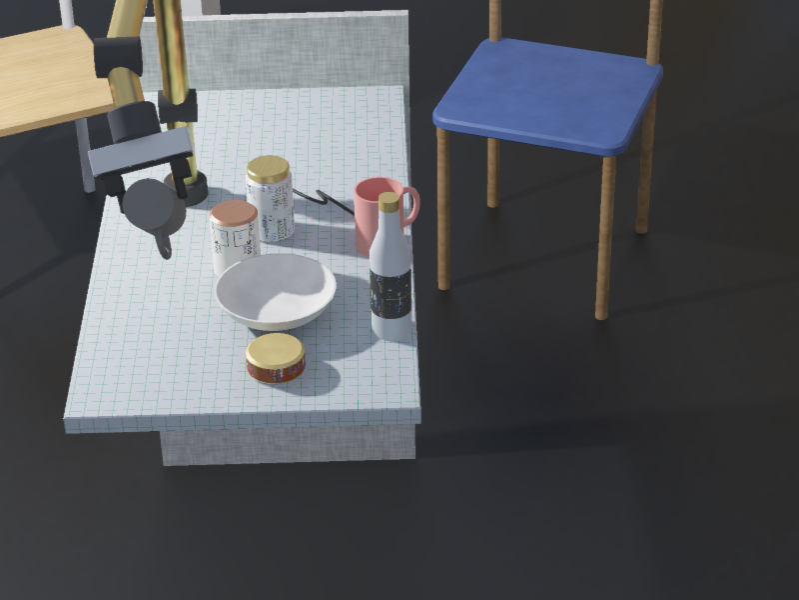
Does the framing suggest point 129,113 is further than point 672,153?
No

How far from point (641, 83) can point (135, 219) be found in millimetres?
2065

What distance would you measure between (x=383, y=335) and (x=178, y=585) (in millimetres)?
1061

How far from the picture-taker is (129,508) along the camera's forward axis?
12.607ft

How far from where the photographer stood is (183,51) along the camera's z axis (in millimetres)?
2977

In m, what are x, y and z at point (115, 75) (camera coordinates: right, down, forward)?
(-0.377, -0.298, 2.528)

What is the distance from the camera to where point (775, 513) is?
379.7 cm

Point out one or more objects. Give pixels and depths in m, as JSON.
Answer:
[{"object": "bowl", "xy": [275, 291], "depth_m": 2.913}, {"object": "bottle", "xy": [391, 274], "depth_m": 2.742}]

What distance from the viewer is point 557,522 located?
378.6cm

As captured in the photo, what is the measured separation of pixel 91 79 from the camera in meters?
4.366

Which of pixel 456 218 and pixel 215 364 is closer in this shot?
pixel 215 364

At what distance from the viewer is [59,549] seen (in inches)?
147.50

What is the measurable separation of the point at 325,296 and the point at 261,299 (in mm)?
102

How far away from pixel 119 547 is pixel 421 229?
128.6cm

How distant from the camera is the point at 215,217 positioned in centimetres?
289.3

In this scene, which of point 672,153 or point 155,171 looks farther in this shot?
point 672,153

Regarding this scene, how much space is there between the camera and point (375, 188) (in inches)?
118.19

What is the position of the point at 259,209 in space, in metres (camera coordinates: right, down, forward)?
(-0.221, -0.142, 2.994)
